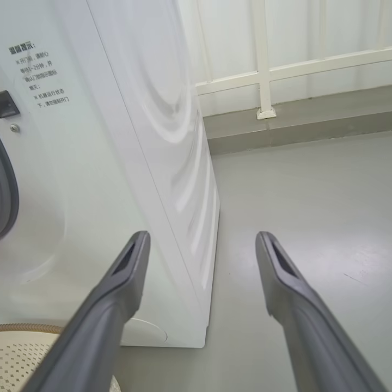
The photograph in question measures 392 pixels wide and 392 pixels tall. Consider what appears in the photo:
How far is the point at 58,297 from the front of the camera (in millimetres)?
406

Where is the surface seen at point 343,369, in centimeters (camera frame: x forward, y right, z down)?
(5.5, 3.2, 3.8)

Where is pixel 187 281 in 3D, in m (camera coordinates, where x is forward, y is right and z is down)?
(0.409, -0.014, 0.134)

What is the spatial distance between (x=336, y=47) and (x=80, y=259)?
1.182 metres

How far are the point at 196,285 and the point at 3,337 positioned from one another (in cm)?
36.7

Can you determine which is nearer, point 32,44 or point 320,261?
point 32,44

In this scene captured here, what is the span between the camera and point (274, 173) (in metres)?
0.929

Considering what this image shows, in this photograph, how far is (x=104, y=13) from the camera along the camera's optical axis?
0.249 m

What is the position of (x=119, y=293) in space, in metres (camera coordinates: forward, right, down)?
(0.076, -0.022, 0.029)

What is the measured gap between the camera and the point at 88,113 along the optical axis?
22.5cm

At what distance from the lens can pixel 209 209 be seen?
0.653m

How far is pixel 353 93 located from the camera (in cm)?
116.6

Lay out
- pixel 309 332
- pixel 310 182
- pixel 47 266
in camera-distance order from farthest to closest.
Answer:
pixel 310 182 → pixel 47 266 → pixel 309 332

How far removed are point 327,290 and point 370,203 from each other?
31.0 centimetres

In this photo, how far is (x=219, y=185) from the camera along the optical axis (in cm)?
94.4

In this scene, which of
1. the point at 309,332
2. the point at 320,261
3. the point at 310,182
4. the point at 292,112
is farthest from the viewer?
the point at 292,112

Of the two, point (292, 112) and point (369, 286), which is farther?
point (292, 112)

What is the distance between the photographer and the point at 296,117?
3.566 ft

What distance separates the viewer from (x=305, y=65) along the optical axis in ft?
3.484

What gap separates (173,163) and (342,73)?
1.099 meters

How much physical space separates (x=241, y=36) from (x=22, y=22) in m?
1.062

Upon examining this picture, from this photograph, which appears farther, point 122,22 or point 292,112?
point 292,112

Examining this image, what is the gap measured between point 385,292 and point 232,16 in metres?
1.049
